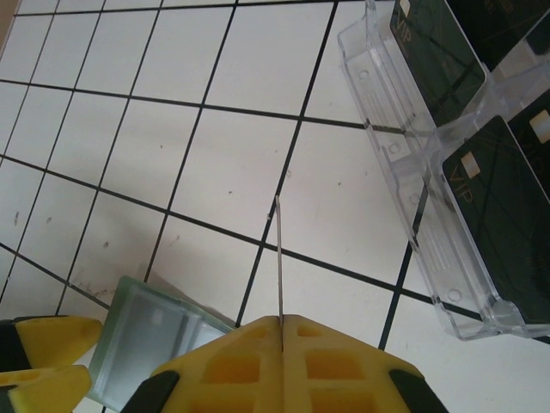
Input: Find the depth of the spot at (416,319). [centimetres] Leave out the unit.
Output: 20.2
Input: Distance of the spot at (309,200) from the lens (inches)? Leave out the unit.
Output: 9.6
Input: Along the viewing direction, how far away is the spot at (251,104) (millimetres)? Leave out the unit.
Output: 282
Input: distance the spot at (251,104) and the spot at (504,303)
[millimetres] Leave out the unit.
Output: 224
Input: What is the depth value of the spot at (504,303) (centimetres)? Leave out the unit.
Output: 18.3
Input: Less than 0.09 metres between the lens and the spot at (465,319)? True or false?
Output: False.
